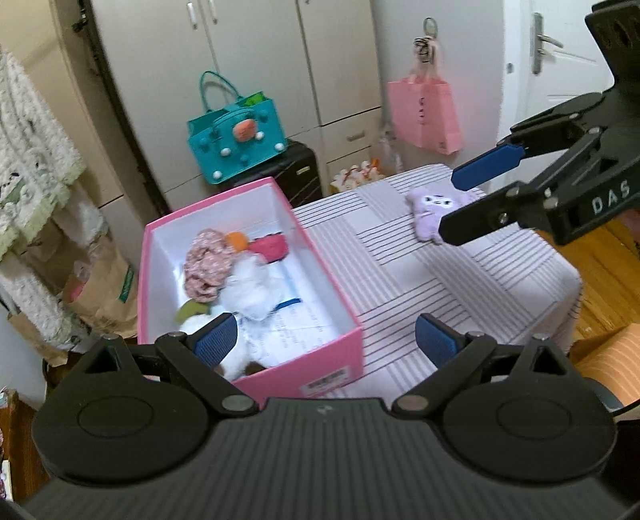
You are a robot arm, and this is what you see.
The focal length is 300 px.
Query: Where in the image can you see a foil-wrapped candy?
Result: I'd need a view that shows the foil-wrapped candy, and this one doesn't.
Query: Tell me how far into the scene the pink box near <304, 372> sits, measured from the camera.
Result: 23 centimeters
Query: Can you measure the surface at <476, 150> to the surface at <358, 10>?
Result: 75 centimeters
Query: Does the gap between the lens and the surface at <127, 212> exceed 56 centimeters? Answer yes or no.
Result: yes
